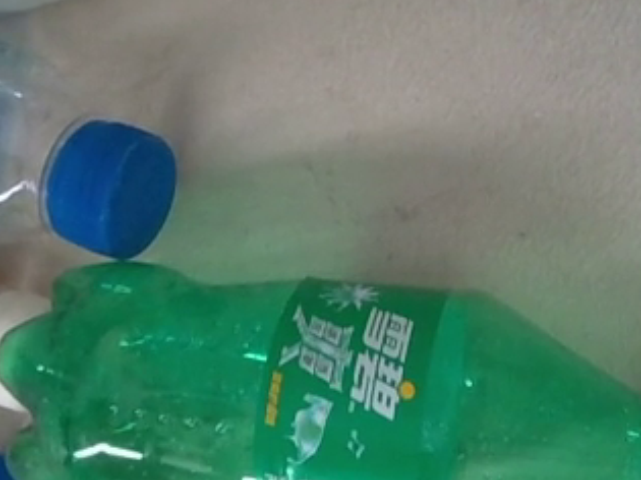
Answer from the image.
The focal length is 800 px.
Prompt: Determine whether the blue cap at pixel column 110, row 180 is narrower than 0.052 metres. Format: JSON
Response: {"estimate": true}

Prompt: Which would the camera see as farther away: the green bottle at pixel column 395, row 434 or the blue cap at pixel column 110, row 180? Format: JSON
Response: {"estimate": "blue cap"}

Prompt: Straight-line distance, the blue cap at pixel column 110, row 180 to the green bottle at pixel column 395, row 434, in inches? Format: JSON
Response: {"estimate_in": 3.4}

